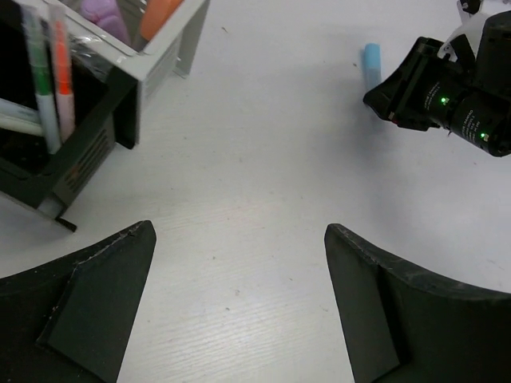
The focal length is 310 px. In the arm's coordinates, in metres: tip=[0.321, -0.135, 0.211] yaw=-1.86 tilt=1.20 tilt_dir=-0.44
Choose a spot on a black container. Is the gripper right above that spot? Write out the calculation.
Black container: pixel (40, 179)
Where the gripper would land: (175, 259)
Offset right in the picture ≈ -0.100 m
Offset up in the picture ≈ 0.033 m
Picture right, in the arm's axes = (cos(yaw), sin(yaw)) = (cos(-1.86), sin(-1.86)) = (-0.285, -0.958)
Picture up, in the arm's axes = (-sin(yaw), cos(yaw)) = (0.958, -0.285)
Move = offset right × picture right + offset up × picture up = -0.100 × (-0.285, -0.958) + 0.033 × (0.958, -0.285) = (0.060, 0.086) m
New position = tip + move = (0.321, -0.135) + (0.060, 0.086) = (0.381, -0.049) m
Distance to move = √(0.060² + 0.086²) = 0.105 m
Lined up (within 0.02 m)? 0.105 ≥ 0.02, so no
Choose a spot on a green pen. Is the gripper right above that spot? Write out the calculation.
Green pen: pixel (34, 37)
Where the gripper would land: (175, 259)
Offset right in the picture ≈ -0.116 m
Offset up in the picture ≈ 0.119 m
Picture right, in the arm's axes = (cos(yaw), sin(yaw)) = (cos(-1.86), sin(-1.86)) = (-0.285, -0.958)
Picture up, in the arm's axes = (-sin(yaw), cos(yaw)) = (0.958, -0.285)
Move = offset right × picture right + offset up × picture up = -0.116 × (-0.285, -0.958) + 0.119 × (0.958, -0.285) = (0.147, 0.077) m
New position = tip + move = (0.321, -0.135) + (0.147, 0.077) = (0.468, -0.058) m
Distance to move = √(0.147² + 0.077²) = 0.166 m
Lined up (within 0.02 m)? 0.166 ≥ 0.02, so no
